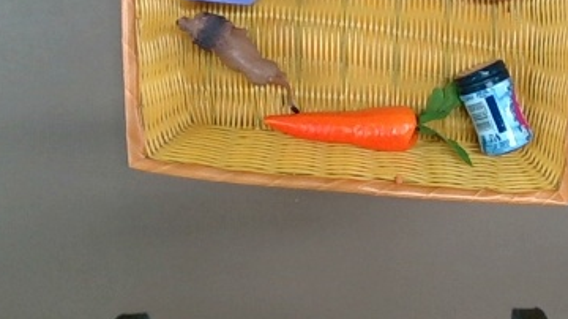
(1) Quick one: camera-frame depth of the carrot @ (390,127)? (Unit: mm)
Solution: About 555 millimeters.
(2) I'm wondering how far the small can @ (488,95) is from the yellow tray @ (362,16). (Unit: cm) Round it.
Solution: About 14 centimeters.
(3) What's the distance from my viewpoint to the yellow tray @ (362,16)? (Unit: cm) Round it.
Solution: About 57 centimeters.
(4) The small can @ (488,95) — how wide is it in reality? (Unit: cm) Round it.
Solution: About 4 centimeters.
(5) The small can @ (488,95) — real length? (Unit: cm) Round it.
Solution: About 8 centimeters.
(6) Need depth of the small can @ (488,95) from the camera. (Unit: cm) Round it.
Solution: About 53 centimeters.
